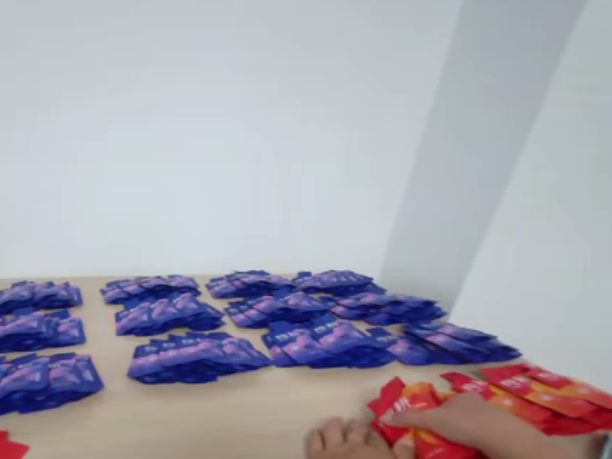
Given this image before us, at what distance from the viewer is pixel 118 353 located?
554 mm

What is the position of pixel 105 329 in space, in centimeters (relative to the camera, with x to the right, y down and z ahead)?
(-31.3, 20.5, 63.2)

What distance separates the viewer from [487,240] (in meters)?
1.028

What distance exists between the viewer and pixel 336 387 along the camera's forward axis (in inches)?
21.79

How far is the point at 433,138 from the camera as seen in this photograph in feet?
3.861

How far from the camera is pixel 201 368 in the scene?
515mm

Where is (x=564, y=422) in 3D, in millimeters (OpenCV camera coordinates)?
(274, 281, 519)

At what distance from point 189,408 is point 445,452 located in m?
0.258

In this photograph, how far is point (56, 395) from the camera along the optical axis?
0.402 metres

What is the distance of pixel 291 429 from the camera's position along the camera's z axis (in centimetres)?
44.2

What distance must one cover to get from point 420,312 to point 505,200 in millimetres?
353

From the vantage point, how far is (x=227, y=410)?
46.0 cm

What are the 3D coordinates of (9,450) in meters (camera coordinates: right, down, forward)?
(-0.275, 0.274, 0.325)

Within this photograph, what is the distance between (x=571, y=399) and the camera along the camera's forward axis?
0.537 metres
